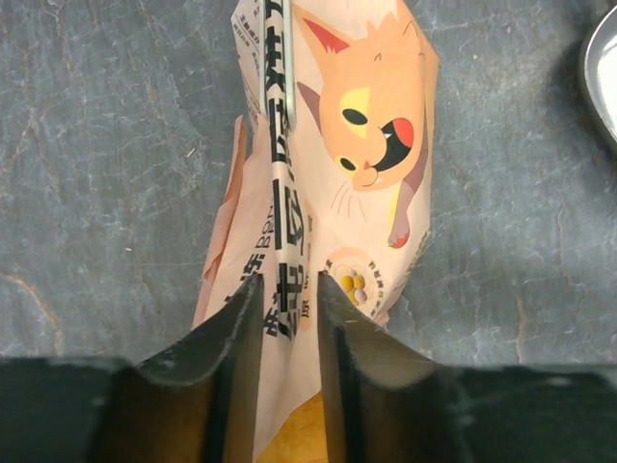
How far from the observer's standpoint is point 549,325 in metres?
0.293

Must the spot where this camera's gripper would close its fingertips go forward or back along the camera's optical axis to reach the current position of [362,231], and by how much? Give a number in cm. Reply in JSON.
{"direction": "forward", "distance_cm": 5.4}

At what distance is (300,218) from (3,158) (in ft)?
1.248

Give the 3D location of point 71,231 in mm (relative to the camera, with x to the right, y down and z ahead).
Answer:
(-223, 0, 383)

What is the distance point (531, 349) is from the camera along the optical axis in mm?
297

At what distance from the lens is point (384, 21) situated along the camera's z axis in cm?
20.6

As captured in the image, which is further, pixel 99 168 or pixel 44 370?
pixel 99 168

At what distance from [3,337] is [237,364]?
45.4 cm

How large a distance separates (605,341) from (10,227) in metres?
0.516

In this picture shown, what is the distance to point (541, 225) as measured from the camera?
11.34 inches

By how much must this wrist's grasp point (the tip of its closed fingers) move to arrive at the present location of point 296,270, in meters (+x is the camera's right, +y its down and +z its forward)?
(0.002, -0.005, 0.003)

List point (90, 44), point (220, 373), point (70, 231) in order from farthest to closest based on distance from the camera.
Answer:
point (70, 231), point (90, 44), point (220, 373)

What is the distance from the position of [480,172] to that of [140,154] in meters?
0.275

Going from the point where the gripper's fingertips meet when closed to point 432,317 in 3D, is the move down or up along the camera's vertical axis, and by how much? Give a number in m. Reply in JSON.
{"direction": "down", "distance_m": 0.045}

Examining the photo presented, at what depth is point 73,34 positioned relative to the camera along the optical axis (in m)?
0.363

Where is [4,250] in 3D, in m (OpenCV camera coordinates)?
(-0.305, 0.019, 0.405)

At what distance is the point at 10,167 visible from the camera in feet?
1.292

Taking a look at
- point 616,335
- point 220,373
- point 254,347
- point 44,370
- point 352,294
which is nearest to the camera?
point 44,370

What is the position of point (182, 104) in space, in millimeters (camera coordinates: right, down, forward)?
(-105, -106, 344)

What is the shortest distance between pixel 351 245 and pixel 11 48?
39.5cm

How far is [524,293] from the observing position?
0.966 ft

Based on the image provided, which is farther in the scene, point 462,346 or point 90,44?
point 90,44

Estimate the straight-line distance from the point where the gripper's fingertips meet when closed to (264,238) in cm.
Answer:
5.4

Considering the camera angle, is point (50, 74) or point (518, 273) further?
point (50, 74)

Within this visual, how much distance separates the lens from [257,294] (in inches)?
5.07

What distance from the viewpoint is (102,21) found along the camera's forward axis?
1.165 ft

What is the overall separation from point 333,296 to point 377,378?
59mm
